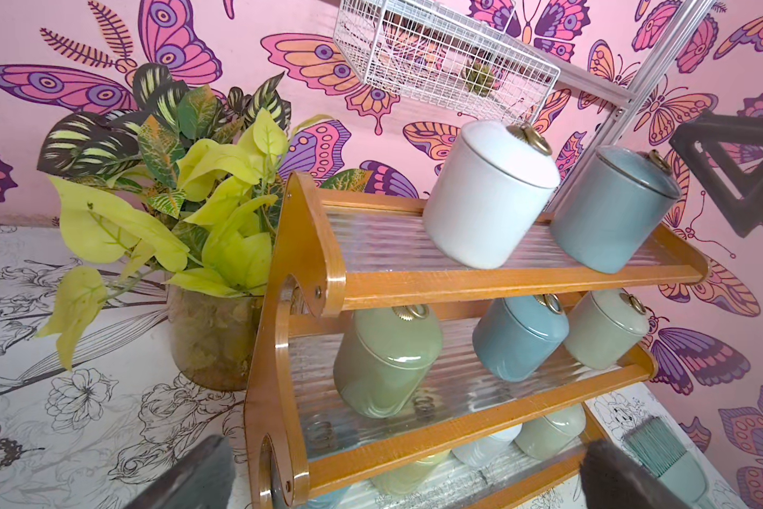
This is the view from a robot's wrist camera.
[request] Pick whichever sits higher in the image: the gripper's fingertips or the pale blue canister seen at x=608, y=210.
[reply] the pale blue canister seen at x=608, y=210
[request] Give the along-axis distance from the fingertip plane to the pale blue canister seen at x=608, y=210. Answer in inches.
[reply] ~8.6 in
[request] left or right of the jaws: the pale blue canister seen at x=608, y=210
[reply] right
